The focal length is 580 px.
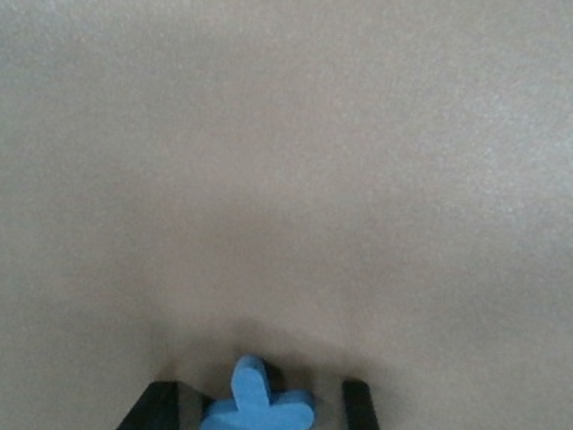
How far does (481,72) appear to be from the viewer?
5.45 inches

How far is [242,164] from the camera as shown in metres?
0.143

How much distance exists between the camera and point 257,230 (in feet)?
0.479

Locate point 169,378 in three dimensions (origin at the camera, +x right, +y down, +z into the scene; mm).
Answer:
(-31, 43, 153)

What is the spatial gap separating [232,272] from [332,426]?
0.050 metres

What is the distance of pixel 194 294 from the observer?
0.490ft

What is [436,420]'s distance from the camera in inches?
6.08

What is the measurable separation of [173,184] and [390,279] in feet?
0.196

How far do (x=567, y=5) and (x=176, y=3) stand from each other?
9.3 centimetres

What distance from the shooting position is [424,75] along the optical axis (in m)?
0.139

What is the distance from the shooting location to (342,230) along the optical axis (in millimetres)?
146

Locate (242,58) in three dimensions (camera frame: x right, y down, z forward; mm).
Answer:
(-10, -37, 139)

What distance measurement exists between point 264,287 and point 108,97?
0.200ft

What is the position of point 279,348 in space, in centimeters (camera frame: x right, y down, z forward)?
(-0.2, 3.5, 15.2)

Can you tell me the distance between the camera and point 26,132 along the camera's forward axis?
14.2cm

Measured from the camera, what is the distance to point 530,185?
0.469 ft

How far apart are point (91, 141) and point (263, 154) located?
0.139ft

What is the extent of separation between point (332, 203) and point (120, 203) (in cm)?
5.3
